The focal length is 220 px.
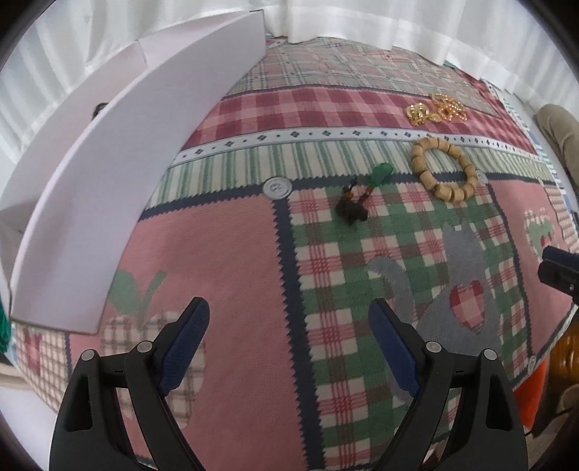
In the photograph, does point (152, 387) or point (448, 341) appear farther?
point (448, 341)

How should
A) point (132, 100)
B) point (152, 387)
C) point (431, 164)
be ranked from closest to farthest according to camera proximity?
1. point (152, 387)
2. point (132, 100)
3. point (431, 164)

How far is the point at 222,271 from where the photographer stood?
6.04 inches

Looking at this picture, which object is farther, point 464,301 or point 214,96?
point 214,96

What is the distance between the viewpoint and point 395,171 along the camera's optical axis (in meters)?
0.186

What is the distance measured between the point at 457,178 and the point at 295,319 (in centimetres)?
21.8

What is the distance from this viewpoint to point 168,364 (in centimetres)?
6.3

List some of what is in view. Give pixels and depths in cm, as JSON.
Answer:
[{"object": "white box", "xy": [119, 152], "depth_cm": 12.9}, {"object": "patchwork tablecloth", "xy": [224, 275], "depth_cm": 15.2}]

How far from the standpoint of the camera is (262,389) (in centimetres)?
11.9

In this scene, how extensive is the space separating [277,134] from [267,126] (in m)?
0.018

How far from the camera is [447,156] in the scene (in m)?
0.193

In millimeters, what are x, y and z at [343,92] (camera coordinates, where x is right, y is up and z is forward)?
(73, 191, 238)

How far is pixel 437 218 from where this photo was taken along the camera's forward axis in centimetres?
16.5

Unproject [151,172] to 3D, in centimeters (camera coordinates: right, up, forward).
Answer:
(-12.7, 6.2, 17.3)

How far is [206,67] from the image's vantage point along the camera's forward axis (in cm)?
18.2

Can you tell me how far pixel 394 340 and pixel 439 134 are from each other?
265mm

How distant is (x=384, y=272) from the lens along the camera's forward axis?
5.91 inches

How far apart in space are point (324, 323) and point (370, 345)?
0.035 metres
